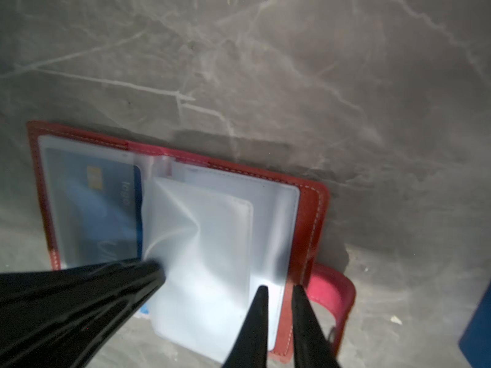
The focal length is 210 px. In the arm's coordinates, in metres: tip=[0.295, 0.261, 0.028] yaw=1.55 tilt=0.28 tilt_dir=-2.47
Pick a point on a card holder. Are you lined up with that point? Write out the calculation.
Card holder: at (310, 223)
Where the gripper would land: (279, 279)
Gap right in the image ≈ 0.014 m
Gap up in the image ≈ 0.029 m
Image right, in the arm's axes = (cos(yaw), sin(yaw)) = (cos(1.55), sin(1.55)) = (0.021, 1.000)
Image up, in the arm's axes = (-sin(yaw), cos(yaw)) = (-1.000, 0.021)
Move = gap right × image right + gap up × image up = 0.014 × (0.021, 1.000) + 0.029 × (-1.000, 0.021) = (-0.029, 0.015) m
Goal = tip + move = (0.295, 0.261) + (-0.029, 0.015) = (0.266, 0.276) m
Length of the move = √((-0.029)² + 0.015²) = 0.033 m
Lined up (within 0.02 m)? 0.033 ≥ 0.02, so no
